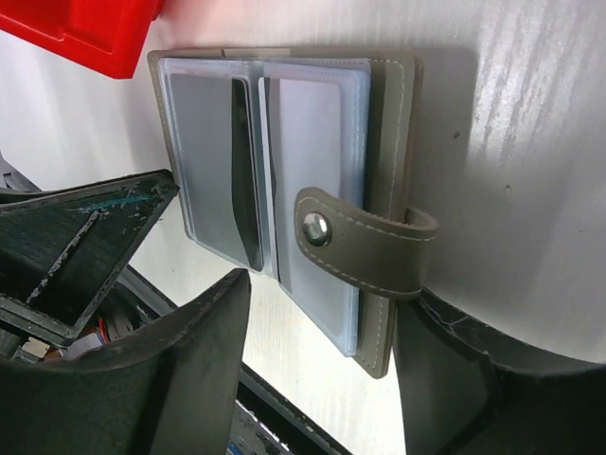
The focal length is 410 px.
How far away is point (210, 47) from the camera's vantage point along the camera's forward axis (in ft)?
0.59

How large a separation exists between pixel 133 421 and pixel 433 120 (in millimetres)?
104

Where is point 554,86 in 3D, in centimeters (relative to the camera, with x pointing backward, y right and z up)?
(-9.4, 6.0, 3.3)

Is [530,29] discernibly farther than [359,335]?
No

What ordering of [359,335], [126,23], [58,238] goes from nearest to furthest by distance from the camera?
1. [359,335]
2. [126,23]
3. [58,238]

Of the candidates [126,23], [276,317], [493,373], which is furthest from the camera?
[276,317]

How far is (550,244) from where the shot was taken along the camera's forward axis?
10.6cm

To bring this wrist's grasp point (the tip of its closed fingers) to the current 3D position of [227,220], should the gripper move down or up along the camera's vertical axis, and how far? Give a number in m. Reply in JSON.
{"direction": "up", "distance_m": 0.021}

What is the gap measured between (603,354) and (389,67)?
0.10m

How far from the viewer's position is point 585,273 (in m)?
0.10

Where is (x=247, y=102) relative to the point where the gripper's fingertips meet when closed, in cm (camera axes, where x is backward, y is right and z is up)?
(-0.3, -2.5, 6.3)

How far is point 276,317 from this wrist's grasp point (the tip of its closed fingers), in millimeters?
74

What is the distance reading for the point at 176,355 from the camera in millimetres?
76

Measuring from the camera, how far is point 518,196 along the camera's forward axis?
0.11m

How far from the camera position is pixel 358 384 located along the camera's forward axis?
0.606 ft

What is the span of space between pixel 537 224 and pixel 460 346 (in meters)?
0.05

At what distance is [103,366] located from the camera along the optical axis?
0.06 meters

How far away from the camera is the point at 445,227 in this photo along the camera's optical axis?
0.416ft

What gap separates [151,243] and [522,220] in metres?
0.26

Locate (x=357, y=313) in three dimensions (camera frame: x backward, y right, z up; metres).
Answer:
(-0.136, 0.018, -0.029)

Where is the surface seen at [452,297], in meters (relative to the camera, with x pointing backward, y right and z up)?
(-0.134, 0.050, -0.023)

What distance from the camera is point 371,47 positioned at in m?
0.12

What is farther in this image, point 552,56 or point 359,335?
point 359,335

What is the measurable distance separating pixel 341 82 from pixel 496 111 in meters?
0.04

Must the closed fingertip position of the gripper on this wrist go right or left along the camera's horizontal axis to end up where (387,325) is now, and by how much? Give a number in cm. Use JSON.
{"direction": "right", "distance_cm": 2.2}

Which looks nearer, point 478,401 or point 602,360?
point 478,401

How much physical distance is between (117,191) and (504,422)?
185 mm
